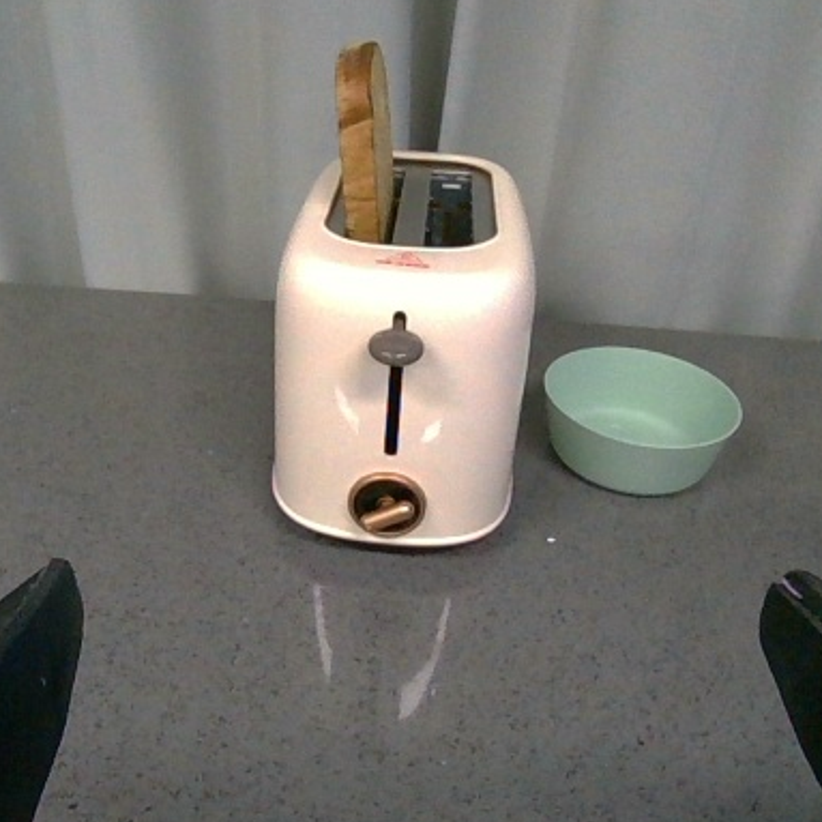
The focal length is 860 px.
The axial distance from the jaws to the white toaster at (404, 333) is 262 mm.
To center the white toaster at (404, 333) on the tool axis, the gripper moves 20 mm to the right and 86 mm down.
